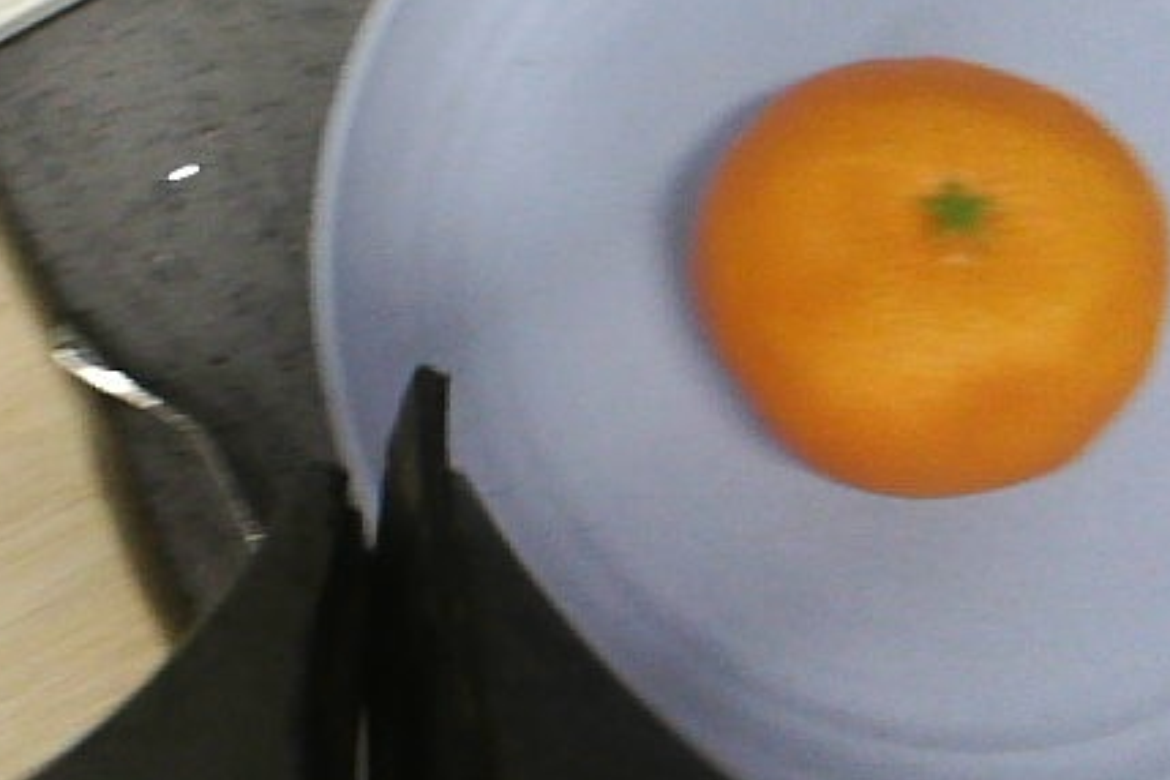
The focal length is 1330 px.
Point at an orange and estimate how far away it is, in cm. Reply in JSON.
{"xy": [931, 274], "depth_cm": 20.1}
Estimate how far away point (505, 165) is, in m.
0.26
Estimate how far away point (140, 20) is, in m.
0.28
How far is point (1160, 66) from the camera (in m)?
0.26
